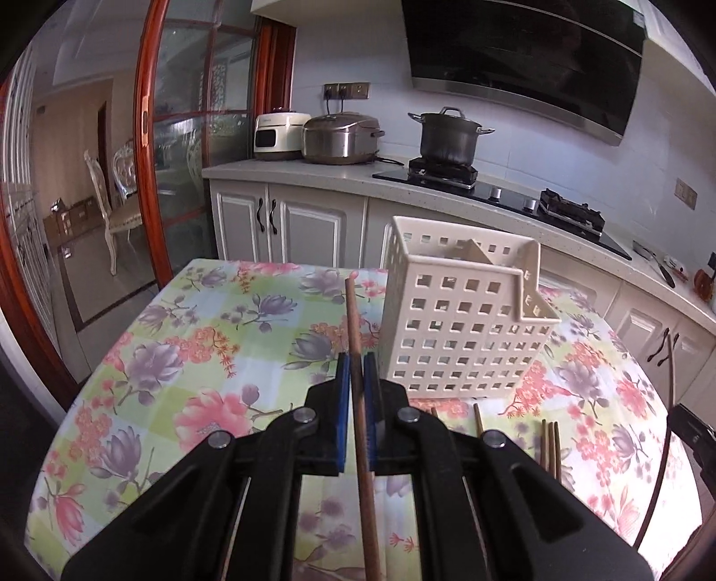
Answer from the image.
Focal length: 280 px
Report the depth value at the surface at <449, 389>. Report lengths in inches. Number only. 9.2
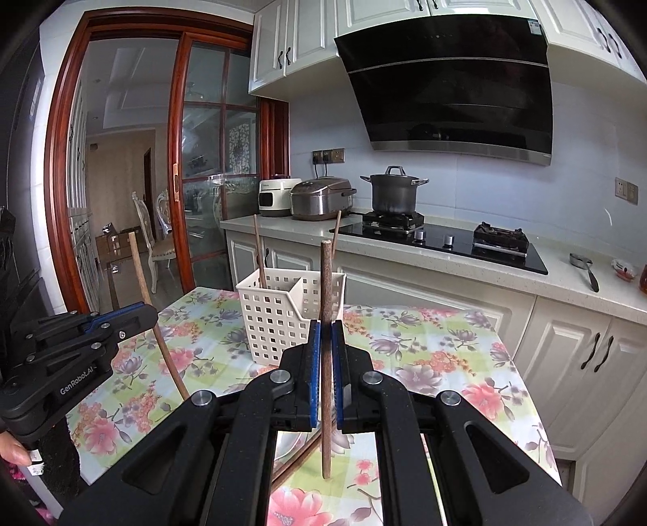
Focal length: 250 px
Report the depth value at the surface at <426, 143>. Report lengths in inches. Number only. 39.1
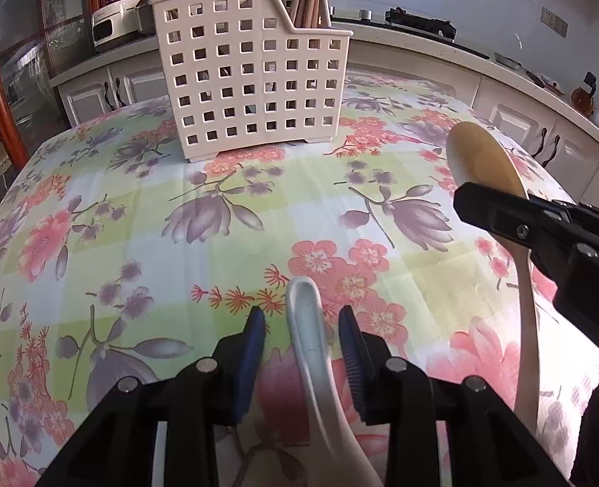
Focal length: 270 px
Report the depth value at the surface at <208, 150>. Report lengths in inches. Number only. 8.4
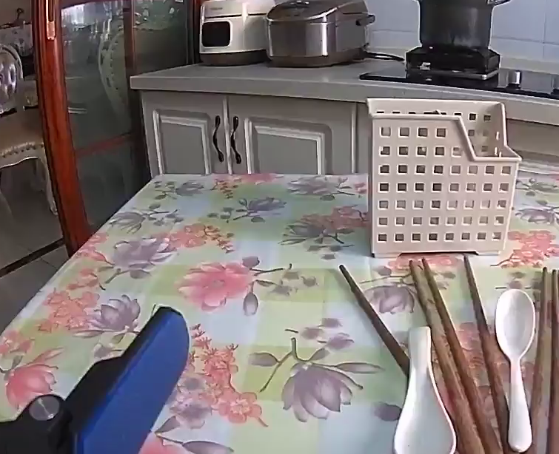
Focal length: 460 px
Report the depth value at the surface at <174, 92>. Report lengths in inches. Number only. 50.4
